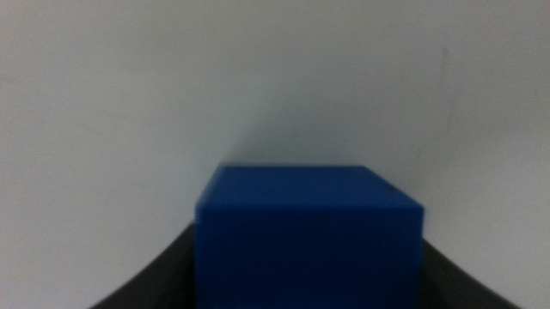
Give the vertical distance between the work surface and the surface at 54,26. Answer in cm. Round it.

0

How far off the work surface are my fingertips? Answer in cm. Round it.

3

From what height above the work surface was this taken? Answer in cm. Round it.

15

